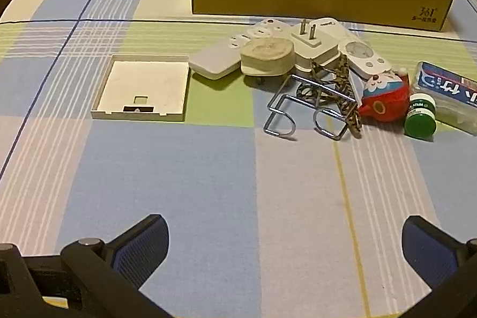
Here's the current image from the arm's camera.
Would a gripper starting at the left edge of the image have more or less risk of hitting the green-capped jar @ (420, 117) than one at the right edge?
less
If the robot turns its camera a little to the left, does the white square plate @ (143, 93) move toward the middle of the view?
yes
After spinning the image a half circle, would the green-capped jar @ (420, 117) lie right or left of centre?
left
